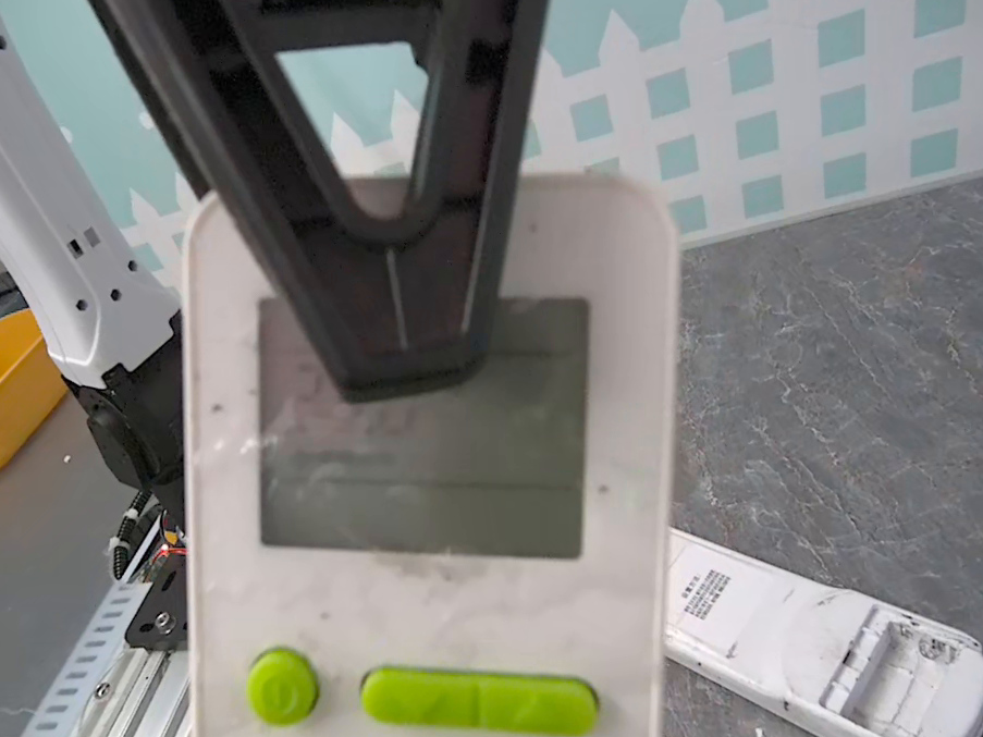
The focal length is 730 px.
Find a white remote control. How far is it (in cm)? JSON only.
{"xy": [431, 542], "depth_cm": 8.1}
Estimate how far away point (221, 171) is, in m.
0.070
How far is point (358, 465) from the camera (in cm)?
8.1
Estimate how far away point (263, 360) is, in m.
0.081
